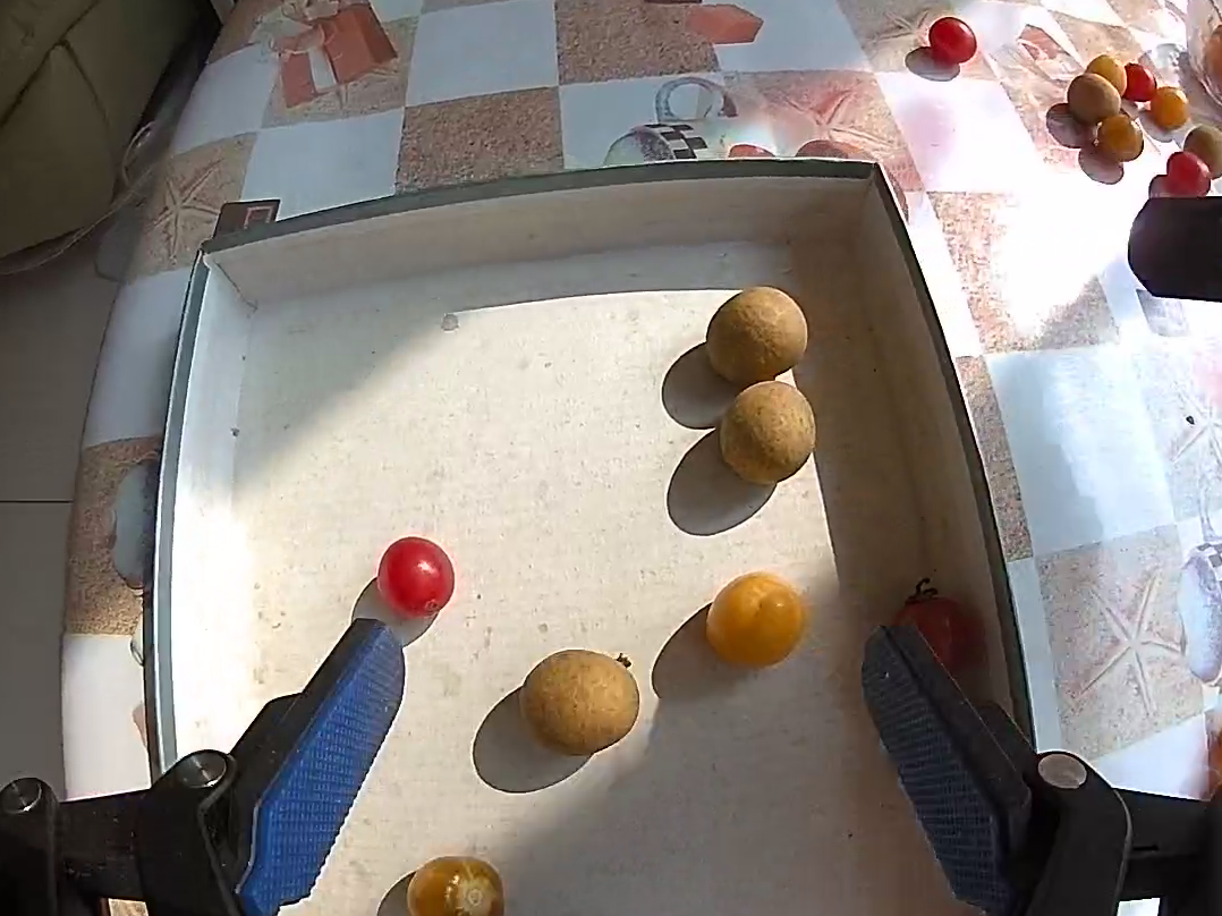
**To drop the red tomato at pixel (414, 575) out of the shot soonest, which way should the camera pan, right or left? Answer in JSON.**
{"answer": "right"}

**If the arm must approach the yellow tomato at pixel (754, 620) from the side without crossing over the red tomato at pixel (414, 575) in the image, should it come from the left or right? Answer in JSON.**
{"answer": "right"}

